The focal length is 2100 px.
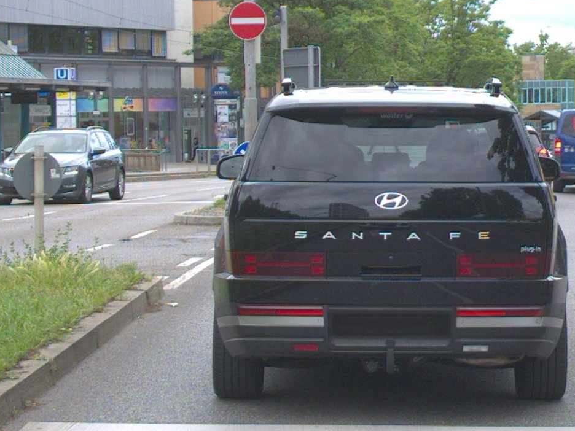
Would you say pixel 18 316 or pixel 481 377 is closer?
pixel 481 377

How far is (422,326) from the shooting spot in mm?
9951

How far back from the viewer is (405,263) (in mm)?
10005

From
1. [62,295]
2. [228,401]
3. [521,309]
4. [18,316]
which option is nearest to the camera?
[521,309]

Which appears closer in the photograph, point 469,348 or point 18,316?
point 469,348

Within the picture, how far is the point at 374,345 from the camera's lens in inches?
397

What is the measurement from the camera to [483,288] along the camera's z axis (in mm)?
9972

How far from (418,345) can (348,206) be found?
0.75m

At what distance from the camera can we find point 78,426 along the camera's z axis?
10.6m

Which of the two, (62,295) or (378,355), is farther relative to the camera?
(62,295)

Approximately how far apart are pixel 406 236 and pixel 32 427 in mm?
2121

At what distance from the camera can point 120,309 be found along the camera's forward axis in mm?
15095

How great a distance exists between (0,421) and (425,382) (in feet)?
7.05

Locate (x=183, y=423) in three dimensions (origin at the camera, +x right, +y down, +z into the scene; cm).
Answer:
(-52, 105, 1071)

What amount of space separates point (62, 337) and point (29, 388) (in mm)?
2046

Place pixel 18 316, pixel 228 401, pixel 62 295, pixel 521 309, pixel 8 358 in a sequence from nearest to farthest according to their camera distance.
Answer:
pixel 521 309 → pixel 228 401 → pixel 8 358 → pixel 18 316 → pixel 62 295

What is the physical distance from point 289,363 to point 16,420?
4.58 feet

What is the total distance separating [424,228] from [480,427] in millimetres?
1233

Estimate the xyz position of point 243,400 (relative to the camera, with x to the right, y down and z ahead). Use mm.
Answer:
(-222, 933, 10733)

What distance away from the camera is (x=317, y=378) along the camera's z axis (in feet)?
35.5

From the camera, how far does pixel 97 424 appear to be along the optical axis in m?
10.8

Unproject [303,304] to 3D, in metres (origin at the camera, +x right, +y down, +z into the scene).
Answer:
(0.08, 0.42, 9.97)

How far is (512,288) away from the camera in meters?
9.95
